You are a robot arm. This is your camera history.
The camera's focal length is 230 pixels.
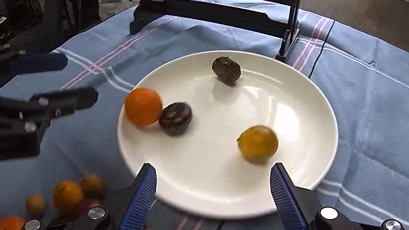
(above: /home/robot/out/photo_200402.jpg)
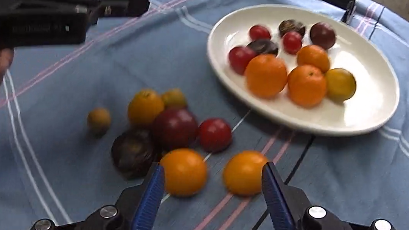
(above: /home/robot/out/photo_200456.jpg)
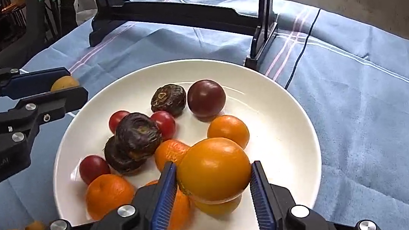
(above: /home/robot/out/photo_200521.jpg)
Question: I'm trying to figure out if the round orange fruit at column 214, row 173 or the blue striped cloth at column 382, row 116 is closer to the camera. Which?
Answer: round orange fruit

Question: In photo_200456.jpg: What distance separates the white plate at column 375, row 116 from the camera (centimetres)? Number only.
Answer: 21.1

